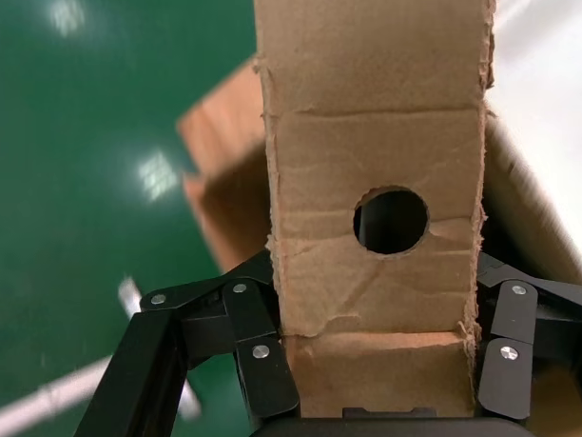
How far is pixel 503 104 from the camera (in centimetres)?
45.8

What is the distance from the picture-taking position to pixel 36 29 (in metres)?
0.79

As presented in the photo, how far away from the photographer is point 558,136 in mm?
445

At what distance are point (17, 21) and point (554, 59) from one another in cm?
87.9

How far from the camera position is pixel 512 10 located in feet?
1.45

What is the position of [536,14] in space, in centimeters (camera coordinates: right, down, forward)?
(27.4, -22.8, 43.6)

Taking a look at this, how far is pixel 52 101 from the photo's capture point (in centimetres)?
79.0

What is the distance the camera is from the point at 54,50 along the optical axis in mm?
780

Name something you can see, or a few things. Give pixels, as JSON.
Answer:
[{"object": "small cardboard box", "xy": [376, 132]}]

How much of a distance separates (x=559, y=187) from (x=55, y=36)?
845 mm

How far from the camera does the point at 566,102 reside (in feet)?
1.44

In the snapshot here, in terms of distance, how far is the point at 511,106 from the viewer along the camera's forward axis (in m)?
0.46

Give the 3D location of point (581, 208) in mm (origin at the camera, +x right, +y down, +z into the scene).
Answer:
(337, -12, 446)

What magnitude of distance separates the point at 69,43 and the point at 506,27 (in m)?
0.71

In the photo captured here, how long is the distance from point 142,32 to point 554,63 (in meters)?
0.64
